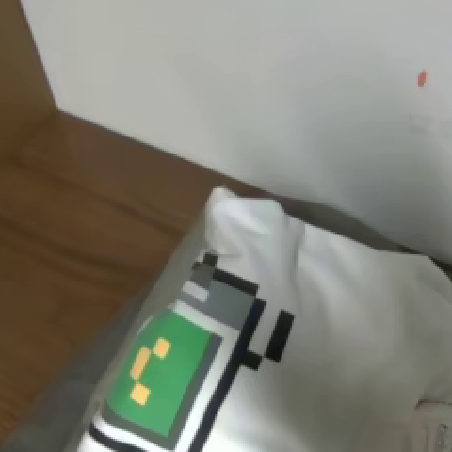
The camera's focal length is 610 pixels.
Operator: How long is the green square graphic, measured along its longest visible side, in millimetres?
Robot: around 59 mm
